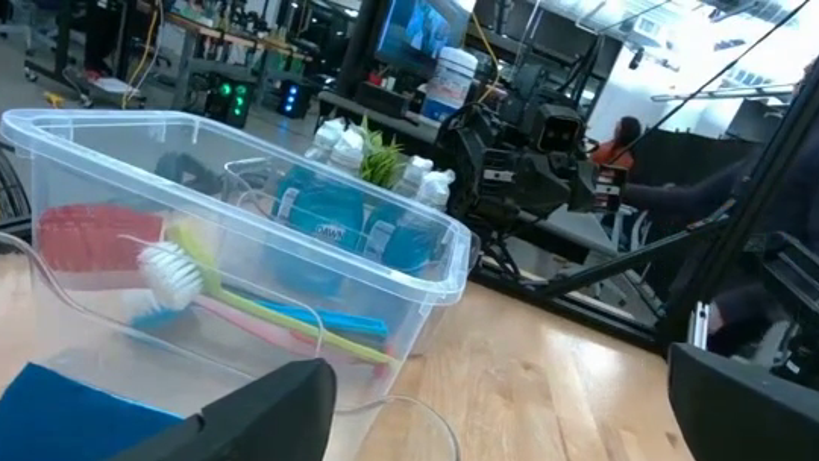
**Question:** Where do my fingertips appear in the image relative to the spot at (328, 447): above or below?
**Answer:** The fingertips appear above the spot at (328, 447) in the image.

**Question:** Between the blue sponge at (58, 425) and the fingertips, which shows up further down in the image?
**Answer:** In the image, the blue sponge at (58, 425) appears further down.

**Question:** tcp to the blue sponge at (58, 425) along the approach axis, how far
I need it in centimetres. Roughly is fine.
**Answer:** 8 cm forward.

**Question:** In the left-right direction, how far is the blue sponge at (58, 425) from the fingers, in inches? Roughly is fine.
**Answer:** Estimate: 7 in left.

